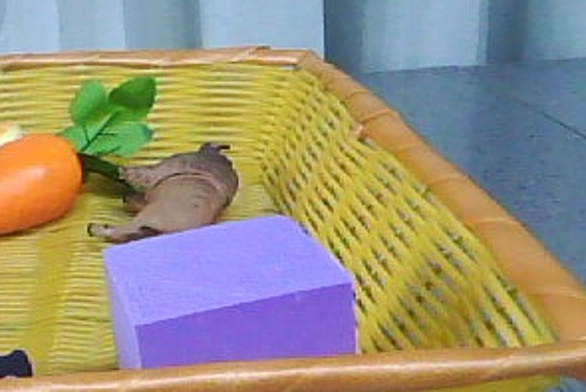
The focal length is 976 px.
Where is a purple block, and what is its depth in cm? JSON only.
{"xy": [229, 293], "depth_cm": 26.2}
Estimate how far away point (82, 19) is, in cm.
71.5
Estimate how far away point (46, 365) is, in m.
0.360
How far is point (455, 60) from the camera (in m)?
0.756
